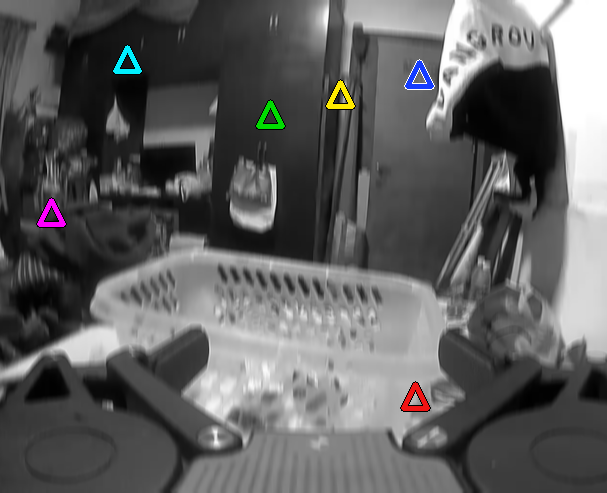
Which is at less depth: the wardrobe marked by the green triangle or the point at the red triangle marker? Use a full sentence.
Of the wardrobe marked by the green triangle and the point at the red triangle marker, the camera is closer to the point at the red triangle marker.
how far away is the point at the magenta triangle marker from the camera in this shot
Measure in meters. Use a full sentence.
The estimated depth of the point at the magenta triangle marker from the camera is 2.50 m.
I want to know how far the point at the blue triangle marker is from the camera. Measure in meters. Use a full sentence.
The distance between the lens and the point at the blue triangle marker is 2.35 m.
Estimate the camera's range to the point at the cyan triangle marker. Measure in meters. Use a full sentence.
The point at the cyan triangle marker is at a depth of 2.59 m.
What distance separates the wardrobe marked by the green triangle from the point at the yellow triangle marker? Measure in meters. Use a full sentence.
Taking depth into account, the wardrobe marked by the green triangle and the point at the yellow triangle marker are 0.61 m apart.
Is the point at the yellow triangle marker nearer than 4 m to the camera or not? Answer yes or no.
yes
